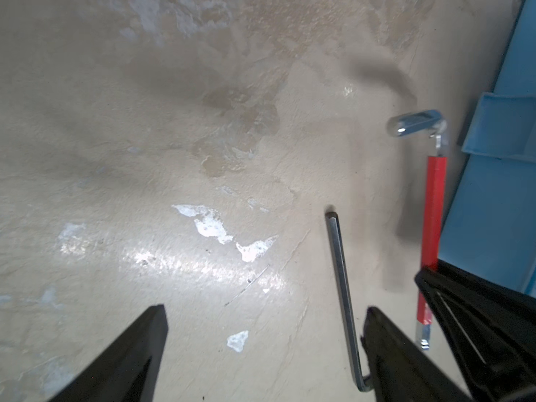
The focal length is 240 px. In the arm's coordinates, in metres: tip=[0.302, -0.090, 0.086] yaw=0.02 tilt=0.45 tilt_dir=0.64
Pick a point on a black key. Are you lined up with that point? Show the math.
Black key: at (341, 273)
Spot straight below the gripper: (220, 240)
Offset right in the picture ~ 0.096 m
Offset up in the picture ~ -0.041 m
Picture right, in the arm's axes = (cos(yaw), sin(yaw)) = (cos(0.02), sin(0.02)) = (1.000, 0.020)
Picture up, in the arm's axes = (-sin(yaw), cos(yaw)) = (-0.020, 1.000)
Move = offset right * picture right + offset up * picture up = 0.096 * (1.000, 0.020) + (-0.041) * (-0.020, 1.000) = (0.097, -0.039) m
Target = tip + move = (0.302, -0.090) + (0.097, -0.039) = (0.399, -0.129) m
Length of the move = sqrt(0.097**2 + (-0.039)**2) = 0.105 m
Lined up (within 0.02 m)? 0.105 >= 0.02, so no
